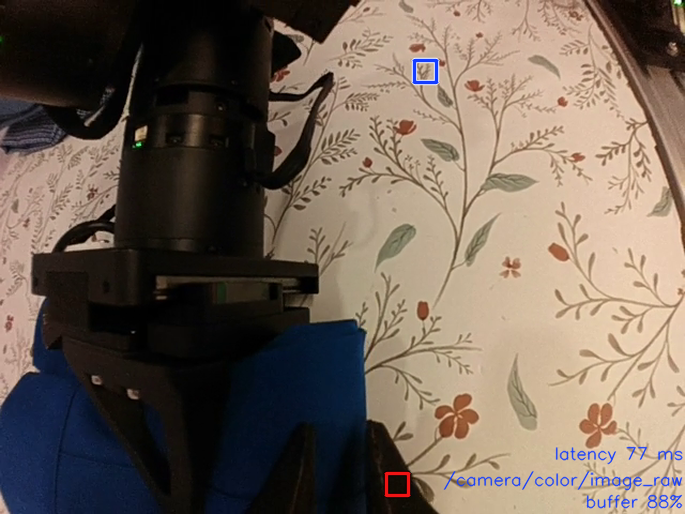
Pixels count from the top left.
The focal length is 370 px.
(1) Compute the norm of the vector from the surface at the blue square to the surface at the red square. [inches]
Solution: 9.1
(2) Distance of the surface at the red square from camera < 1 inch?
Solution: no
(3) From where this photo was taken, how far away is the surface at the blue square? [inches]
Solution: 8.5
